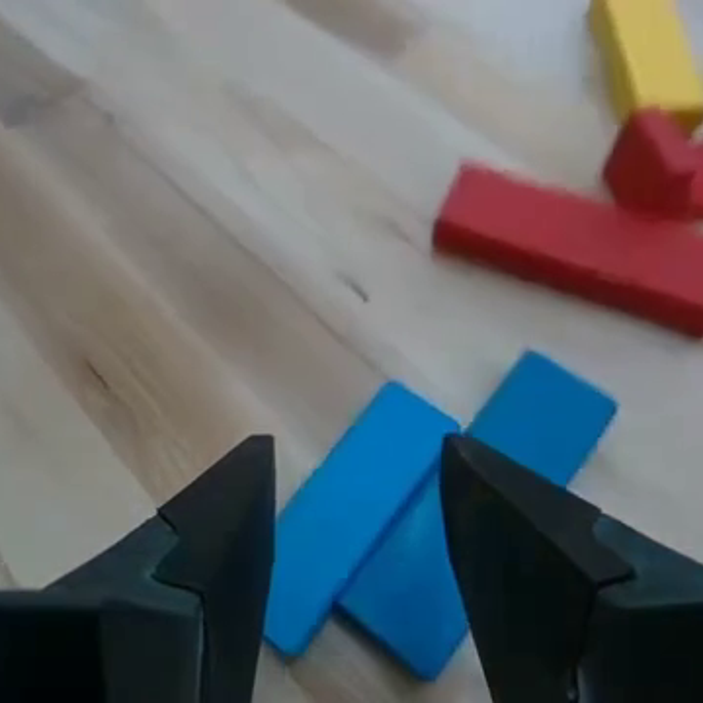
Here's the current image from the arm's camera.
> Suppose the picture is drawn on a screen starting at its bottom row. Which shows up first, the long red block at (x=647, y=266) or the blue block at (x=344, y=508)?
the blue block
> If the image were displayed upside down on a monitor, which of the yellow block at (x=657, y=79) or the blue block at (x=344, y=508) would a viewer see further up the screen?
the blue block
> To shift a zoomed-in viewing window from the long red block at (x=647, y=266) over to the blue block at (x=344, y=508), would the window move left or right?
left
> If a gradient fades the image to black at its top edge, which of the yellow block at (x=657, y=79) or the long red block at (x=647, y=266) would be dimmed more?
the yellow block
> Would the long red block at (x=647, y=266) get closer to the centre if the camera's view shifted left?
no
